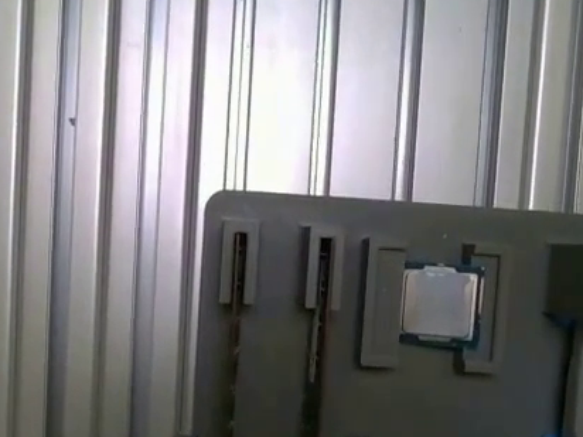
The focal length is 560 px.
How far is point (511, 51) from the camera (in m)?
0.259
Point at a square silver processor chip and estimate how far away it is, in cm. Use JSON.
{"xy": [440, 294], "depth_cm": 24.8}
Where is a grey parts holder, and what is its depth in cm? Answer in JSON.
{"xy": [453, 417], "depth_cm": 25.9}
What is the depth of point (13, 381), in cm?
26.4
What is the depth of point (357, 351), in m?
0.256
